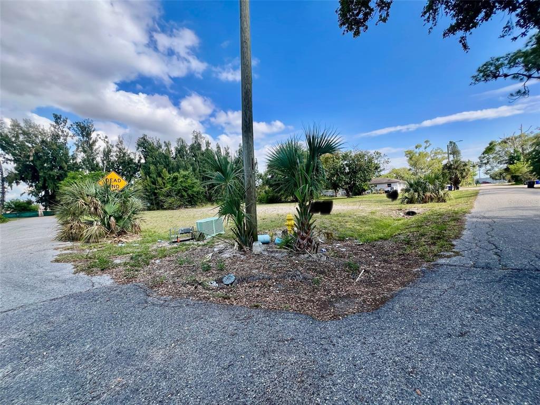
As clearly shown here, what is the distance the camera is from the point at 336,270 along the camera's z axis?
365cm

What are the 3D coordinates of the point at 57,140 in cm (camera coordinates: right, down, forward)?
(-3354, -977, 3347)

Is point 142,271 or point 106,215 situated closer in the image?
point 142,271

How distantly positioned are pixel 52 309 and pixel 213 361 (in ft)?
8.78

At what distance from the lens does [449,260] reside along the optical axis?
387 centimetres

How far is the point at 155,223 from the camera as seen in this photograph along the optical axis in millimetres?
13508

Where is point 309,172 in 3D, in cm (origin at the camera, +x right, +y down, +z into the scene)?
(76, -59, 413)

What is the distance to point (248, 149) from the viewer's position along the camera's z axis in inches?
184

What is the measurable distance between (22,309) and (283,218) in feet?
33.0

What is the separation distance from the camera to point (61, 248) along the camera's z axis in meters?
6.66

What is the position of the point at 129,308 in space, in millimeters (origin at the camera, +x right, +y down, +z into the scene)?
(-1835, 1387, 2771)

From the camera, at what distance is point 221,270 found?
377 cm

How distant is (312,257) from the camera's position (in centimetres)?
413

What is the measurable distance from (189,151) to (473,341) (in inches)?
1535

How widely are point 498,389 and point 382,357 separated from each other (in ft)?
2.17

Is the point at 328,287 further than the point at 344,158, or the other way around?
the point at 344,158

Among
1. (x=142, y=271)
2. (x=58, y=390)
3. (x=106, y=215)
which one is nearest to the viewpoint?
(x=58, y=390)

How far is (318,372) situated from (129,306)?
8.41 ft

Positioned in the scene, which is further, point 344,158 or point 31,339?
point 344,158

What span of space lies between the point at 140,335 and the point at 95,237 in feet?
23.7

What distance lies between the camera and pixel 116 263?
15.6 ft

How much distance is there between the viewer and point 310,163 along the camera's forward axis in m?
4.15

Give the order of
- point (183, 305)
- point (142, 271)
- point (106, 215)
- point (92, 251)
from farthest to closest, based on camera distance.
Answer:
1. point (106, 215)
2. point (92, 251)
3. point (142, 271)
4. point (183, 305)
